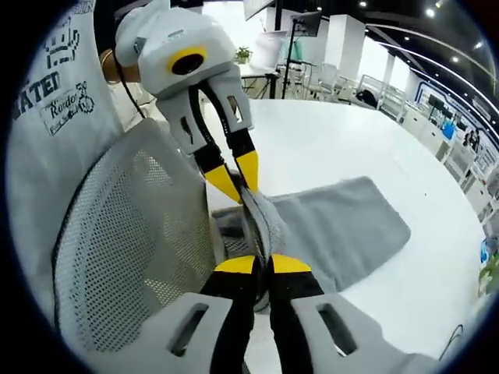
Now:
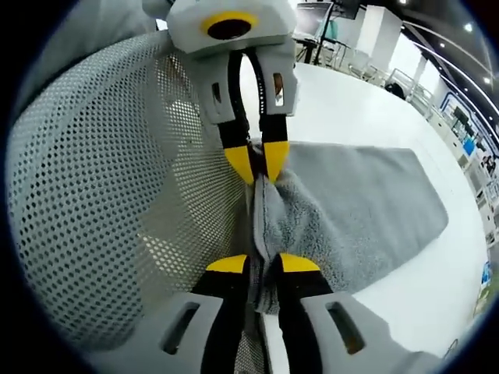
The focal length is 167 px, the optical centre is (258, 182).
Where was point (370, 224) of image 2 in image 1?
[311, 261]
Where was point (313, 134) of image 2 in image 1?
[265, 189]
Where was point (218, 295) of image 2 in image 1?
on the gripper
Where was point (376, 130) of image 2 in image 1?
[332, 163]
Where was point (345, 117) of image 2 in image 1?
[299, 159]
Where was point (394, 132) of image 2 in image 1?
[353, 158]
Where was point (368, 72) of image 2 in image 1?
[338, 83]
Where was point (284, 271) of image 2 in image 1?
on the gripper
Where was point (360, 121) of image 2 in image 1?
[315, 159]
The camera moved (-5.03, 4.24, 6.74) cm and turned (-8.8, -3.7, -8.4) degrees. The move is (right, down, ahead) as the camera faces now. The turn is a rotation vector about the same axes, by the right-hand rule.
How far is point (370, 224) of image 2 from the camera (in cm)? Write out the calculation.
Same point in image 1: (311, 261)
Lens distortion: too large to triangulate
Depth by eye ≈ 14.9 cm
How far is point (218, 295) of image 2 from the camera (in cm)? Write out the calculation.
Same point in image 1: it moves with the camera, so can't triangulate
Depth by eye ≈ 6.0 cm
